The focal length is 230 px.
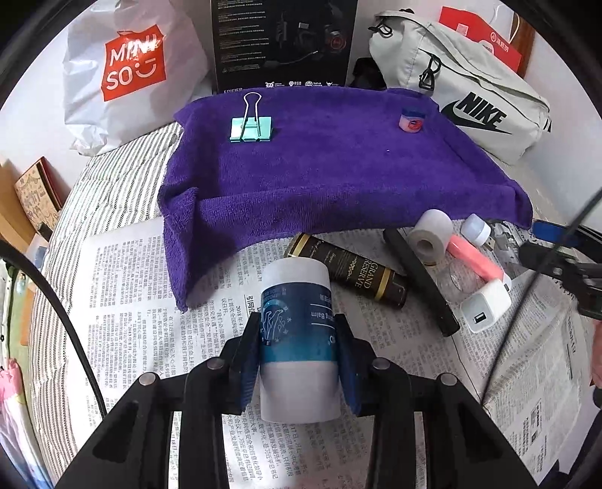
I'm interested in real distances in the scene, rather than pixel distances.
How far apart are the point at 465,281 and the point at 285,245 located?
0.140 metres

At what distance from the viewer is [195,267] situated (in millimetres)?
120

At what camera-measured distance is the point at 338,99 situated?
0.246 metres

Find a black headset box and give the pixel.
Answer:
[282,41]

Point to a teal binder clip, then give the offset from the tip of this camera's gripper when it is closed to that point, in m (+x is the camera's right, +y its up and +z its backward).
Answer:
(251, 127), offset (-0.046, 0.170, -0.072)

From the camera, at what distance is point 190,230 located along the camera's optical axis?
0.110 meters

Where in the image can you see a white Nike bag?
(462,87)

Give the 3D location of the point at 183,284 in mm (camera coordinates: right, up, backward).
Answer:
(-58, -12, -107)

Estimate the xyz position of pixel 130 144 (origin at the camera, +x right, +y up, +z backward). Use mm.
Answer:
(-236, 166, -232)

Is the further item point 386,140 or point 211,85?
point 211,85

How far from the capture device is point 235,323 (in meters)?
0.125

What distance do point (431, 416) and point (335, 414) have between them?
1.70 inches

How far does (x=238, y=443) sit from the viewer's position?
0.089 metres

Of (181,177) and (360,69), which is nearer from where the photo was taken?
(181,177)

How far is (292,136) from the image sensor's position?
0.217 meters

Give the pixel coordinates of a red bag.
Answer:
(481, 34)

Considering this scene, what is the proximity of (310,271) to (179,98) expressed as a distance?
306mm

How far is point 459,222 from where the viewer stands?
0.174 meters

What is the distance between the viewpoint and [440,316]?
0.376 feet

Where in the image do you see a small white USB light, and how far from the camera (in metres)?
(476, 229), 0.149 metres

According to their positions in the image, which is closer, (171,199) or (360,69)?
(171,199)

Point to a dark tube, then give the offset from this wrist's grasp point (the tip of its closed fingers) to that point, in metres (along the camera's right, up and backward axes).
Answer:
[349, 271], offset (0.031, 0.029, -0.003)

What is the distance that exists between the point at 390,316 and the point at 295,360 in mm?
73
